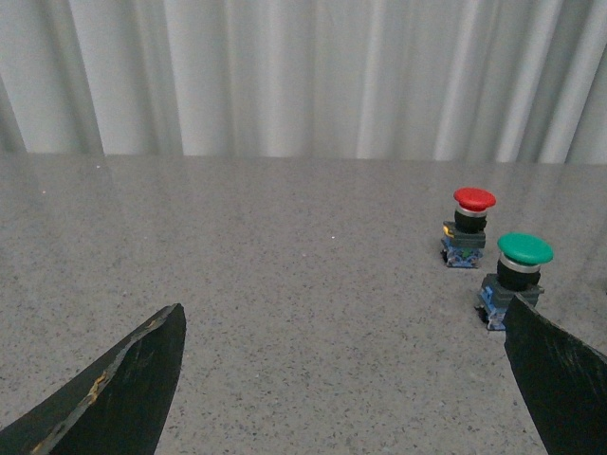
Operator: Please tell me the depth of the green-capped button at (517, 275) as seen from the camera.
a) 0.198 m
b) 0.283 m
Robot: b) 0.283 m
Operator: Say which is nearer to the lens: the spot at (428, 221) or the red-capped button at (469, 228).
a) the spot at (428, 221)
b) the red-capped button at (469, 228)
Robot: b) the red-capped button at (469, 228)
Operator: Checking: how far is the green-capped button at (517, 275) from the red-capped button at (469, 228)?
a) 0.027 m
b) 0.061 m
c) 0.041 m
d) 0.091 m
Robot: d) 0.091 m
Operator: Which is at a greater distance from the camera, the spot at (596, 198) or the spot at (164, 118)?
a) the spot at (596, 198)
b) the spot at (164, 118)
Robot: b) the spot at (164, 118)
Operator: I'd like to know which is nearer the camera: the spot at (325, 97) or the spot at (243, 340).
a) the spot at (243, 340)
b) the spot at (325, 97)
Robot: a) the spot at (243, 340)
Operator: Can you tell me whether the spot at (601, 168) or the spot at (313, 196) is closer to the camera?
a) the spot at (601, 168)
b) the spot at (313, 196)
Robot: b) the spot at (313, 196)
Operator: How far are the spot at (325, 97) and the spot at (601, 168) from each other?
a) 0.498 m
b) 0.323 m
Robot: a) 0.498 m
